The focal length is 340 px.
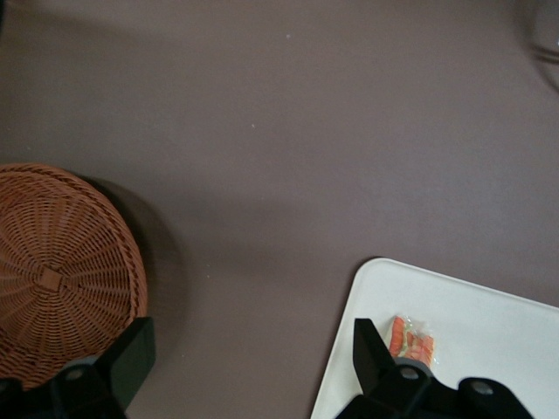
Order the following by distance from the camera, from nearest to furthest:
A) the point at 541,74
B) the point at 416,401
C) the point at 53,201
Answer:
the point at 416,401 → the point at 541,74 → the point at 53,201

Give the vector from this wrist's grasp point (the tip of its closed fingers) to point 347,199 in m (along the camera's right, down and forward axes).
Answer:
(0.091, -0.070, 0.244)

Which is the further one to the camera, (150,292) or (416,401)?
(150,292)

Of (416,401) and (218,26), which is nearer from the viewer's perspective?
(416,401)

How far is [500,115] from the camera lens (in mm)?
384

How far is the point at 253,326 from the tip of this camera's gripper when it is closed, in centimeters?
28.3

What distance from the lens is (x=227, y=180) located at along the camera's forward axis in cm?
42.0

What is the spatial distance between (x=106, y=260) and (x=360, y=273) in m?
0.32

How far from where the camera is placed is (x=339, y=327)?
1.375 feet

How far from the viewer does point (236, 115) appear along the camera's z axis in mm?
414

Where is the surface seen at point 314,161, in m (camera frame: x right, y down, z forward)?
(0.040, -0.063, 0.409)

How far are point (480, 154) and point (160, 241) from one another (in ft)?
1.32

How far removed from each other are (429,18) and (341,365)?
0.42 metres

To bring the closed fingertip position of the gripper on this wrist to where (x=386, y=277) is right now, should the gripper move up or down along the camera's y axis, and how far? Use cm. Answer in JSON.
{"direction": "down", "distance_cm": 2.3}

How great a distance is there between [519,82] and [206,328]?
474 millimetres

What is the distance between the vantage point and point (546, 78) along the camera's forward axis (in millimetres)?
377

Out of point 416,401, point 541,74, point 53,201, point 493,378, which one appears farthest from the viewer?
point 53,201

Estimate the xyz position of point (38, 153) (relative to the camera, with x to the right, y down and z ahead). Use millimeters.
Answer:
(-319, -80, 441)

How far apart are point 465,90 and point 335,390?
1.285 feet

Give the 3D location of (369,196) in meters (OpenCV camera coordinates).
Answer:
(0.105, -0.021, 0.405)

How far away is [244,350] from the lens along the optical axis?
43.4cm

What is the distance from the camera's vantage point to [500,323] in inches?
15.67

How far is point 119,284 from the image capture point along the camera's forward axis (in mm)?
425

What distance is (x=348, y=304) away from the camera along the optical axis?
41.1 cm

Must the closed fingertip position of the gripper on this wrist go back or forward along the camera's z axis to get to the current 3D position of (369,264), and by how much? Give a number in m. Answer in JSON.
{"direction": "forward", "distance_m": 0.241}

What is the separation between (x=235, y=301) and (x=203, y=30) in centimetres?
33.7
